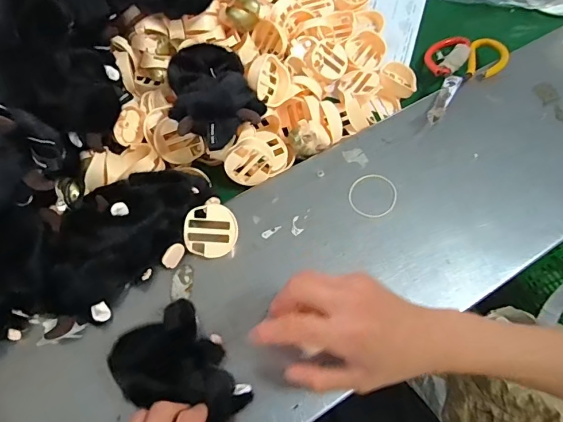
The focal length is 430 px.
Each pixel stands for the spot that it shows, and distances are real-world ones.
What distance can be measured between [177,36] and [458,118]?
0.376 meters

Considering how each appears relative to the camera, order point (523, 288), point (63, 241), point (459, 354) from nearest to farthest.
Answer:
point (459, 354), point (63, 241), point (523, 288)

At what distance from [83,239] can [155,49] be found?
0.269 meters

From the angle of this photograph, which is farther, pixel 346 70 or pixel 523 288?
pixel 523 288

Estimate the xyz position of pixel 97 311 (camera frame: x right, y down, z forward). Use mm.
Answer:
(-177, 97, 410)

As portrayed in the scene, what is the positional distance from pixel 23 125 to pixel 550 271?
0.865 m

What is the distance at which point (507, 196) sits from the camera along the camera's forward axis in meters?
0.510

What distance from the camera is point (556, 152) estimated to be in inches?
20.97

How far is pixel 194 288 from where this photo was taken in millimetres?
440

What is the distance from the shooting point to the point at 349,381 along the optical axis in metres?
0.338

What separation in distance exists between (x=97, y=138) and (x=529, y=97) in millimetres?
552

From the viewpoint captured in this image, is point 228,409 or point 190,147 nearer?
point 228,409

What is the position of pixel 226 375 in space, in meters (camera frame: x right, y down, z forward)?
(-0.049, 0.145, 0.375)

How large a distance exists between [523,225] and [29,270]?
52.1 cm

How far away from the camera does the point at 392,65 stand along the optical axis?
1.994 ft

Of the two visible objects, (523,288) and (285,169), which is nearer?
(285,169)

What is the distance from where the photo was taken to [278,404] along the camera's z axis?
397mm

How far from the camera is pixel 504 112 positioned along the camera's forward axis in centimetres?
55.3

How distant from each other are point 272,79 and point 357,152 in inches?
5.36

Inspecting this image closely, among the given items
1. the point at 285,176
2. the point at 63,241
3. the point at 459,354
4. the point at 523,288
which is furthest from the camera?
the point at 523,288

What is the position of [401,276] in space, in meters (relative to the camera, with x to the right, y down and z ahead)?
(0.129, 0.070, 0.456)

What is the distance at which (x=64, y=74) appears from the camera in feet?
1.330

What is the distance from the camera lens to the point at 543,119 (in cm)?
55.4
